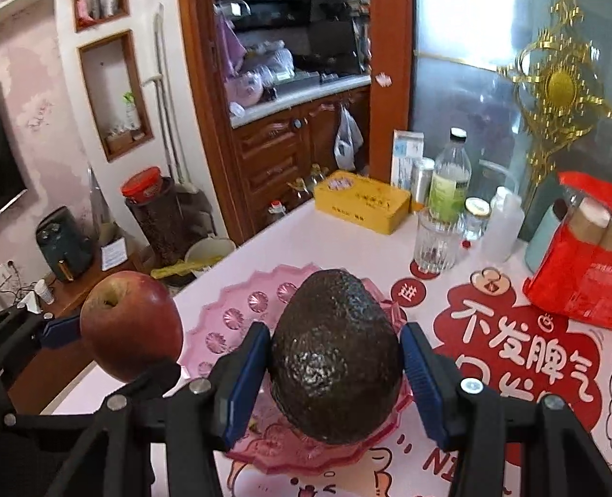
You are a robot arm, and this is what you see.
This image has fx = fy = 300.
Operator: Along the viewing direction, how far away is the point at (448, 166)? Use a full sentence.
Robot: The picture puts the point at (448, 166) at a depth of 0.474 m.
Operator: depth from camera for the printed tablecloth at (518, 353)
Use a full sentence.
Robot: The distance from the camera to the printed tablecloth at (518, 353) comes out to 0.329 m.
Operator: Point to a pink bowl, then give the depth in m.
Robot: (236, 319), 0.388 m
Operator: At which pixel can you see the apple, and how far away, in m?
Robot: (130, 324), 0.133 m
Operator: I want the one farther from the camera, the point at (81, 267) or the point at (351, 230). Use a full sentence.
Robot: Checking the point at (81, 267) against the point at (351, 230), the farther from the camera turns out to be the point at (81, 267).
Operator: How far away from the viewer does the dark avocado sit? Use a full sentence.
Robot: Looking through the camera, the dark avocado is about 0.094 m away.
